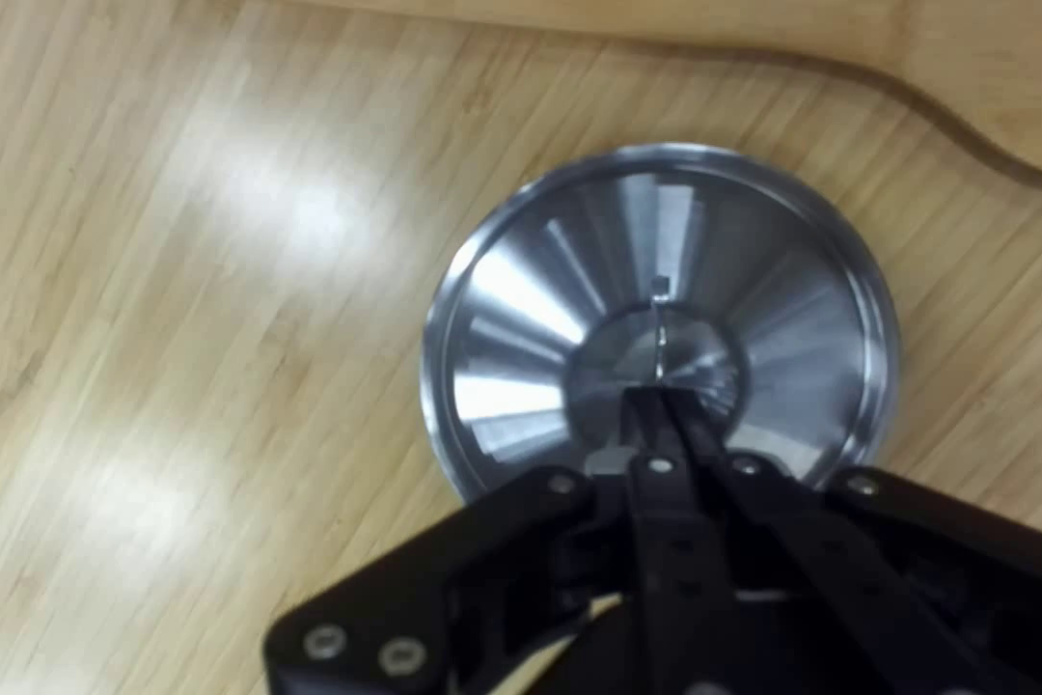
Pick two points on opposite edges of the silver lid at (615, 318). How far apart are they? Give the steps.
True span ≈ 12.4 cm
Edge pixels: (426, 326), (892, 308)
Apparent span = √((892 − 426)² + (326 − 308)²) = 466 px
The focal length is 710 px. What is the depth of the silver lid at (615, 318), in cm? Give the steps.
Depth = focal length × true span / apparent span = 710 × 12.4 / 466 = 18.9 cm
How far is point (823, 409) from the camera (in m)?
0.19
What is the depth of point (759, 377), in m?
0.19
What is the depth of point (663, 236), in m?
0.18
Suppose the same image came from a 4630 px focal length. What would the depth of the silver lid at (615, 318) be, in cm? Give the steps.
Depth = focal length × true span / apparent span = 4630 × 12.4 / 466 = 123.2 cm
